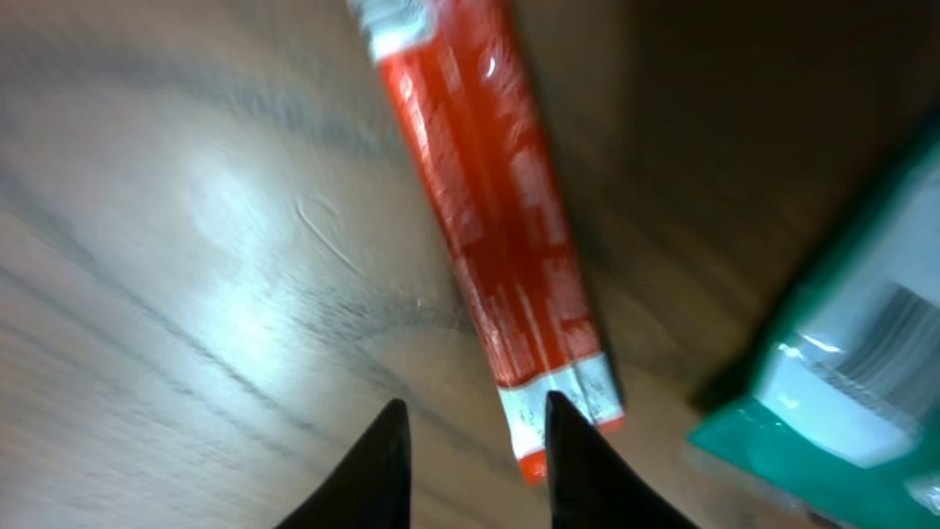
> the 3d offset from hand to the red packet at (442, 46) in hand frame
I need it in mm.
5 to the left, 71 up and 40 forward
